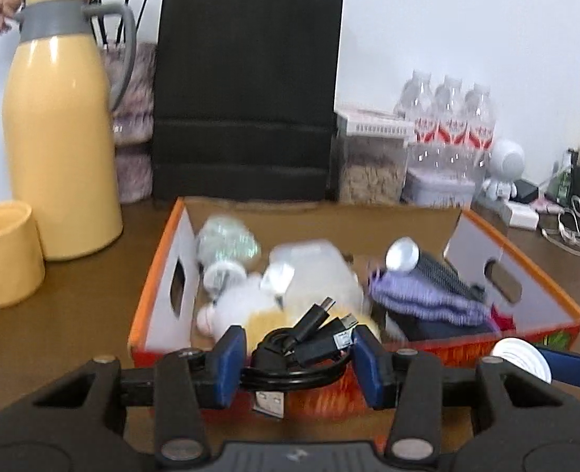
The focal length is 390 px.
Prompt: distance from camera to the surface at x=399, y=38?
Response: 593 millimetres

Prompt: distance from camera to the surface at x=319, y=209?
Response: 419 millimetres

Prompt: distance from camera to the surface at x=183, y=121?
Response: 522 millimetres

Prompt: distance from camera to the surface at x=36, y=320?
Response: 307 millimetres

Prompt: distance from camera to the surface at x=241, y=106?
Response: 520 millimetres

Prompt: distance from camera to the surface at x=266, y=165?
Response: 554 millimetres

